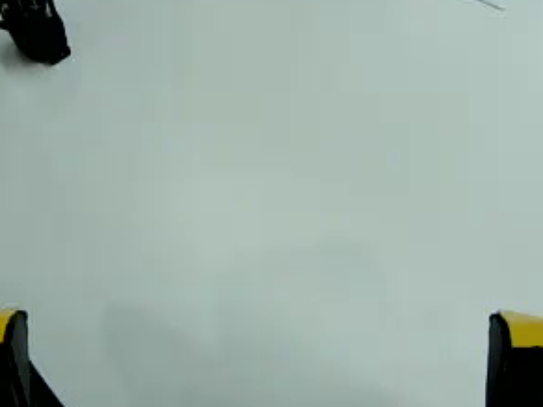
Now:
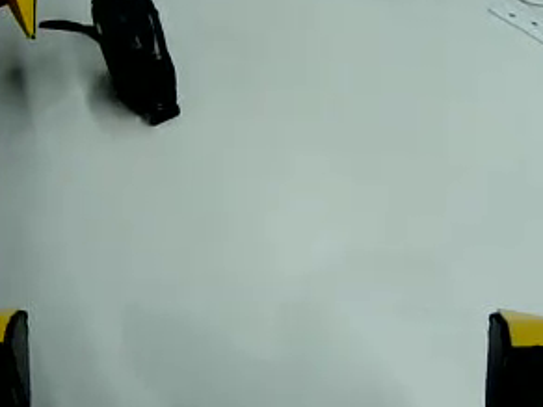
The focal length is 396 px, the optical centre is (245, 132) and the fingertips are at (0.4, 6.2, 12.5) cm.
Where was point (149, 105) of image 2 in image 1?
[47, 52]
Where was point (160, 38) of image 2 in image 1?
[50, 0]
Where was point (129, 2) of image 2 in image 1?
out of view
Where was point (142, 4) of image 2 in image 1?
out of view
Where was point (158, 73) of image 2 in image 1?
[51, 27]
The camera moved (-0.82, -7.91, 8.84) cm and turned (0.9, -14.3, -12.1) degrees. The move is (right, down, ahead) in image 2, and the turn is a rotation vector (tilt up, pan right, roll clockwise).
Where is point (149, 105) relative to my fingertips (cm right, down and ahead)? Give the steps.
Same point in image 1: (47, 52)
Lens distortion: too large to triangulate
Estimated depth ≈ 28.5 cm
Right of the camera ≈ -7.1 cm
Down from the camera ≈ -2.0 cm
Offset = (right, down, depth) − fingertips = (-7.1, -2.0, 28.5) − (0.4, 6.2, 12.5) = (-7.5, -8.2, 16.0) cm
Would the fingertips close on that exact spot? no
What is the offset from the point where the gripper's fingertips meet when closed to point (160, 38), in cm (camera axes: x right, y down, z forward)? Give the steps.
Same point in image 1: (50, 0)
Lens distortion: too large to triangulate
Estimated depth ≈ 28.1 cm
Right of the camera ≈ -6.3 cm
Down from the camera ≈ -7.0 cm
Offset = (right, down, depth) − fingertips = (-6.3, -7.0, 28.1) − (0.4, 6.2, 12.5) = (-6.7, -13.2, 15.6) cm
Would the fingertips close on that exact spot? no
